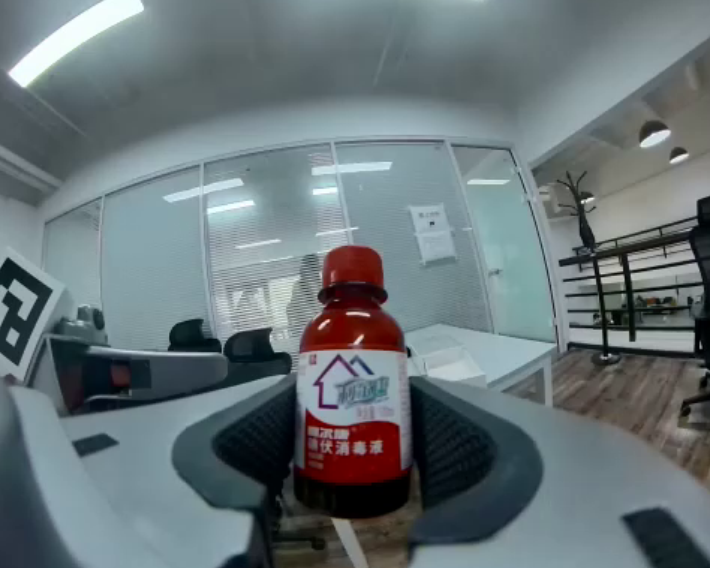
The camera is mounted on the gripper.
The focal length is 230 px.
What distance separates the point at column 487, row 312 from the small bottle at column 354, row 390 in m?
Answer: Straight-line distance, the point at column 487, row 312 to the small bottle at column 354, row 390: 2.01 m.
